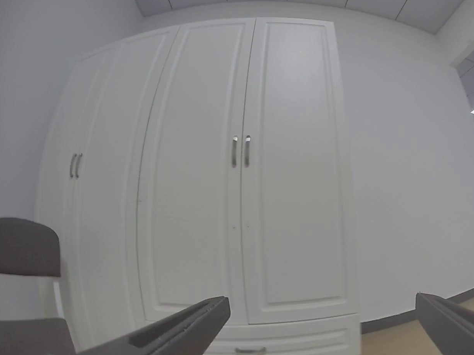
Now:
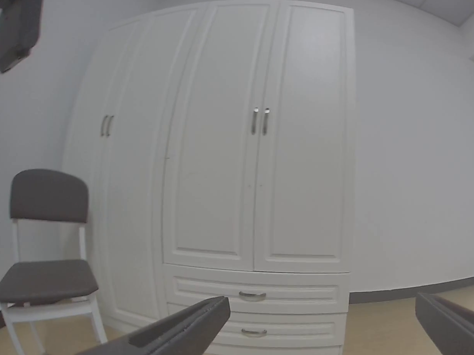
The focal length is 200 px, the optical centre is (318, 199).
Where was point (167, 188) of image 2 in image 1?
[142, 235]
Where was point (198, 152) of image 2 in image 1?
[173, 192]
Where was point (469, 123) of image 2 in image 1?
[457, 130]
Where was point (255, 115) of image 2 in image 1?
[234, 144]
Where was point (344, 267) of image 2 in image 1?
[352, 307]
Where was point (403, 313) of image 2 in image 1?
[417, 337]
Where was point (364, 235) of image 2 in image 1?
[365, 261]
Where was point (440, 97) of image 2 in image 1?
[426, 107]
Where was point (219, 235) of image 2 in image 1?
[205, 286]
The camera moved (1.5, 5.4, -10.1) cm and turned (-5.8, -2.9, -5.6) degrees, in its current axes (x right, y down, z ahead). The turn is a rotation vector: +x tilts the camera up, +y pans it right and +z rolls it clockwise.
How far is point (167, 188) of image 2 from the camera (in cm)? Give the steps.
Same point in image 1: (142, 235)
Lens distortion: too large to triangulate
Depth by eye ~ 70.0 cm
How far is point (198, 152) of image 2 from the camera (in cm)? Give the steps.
Same point in image 1: (173, 192)
Lens distortion: too large to triangulate
Depth by eye ~ 72.2 cm
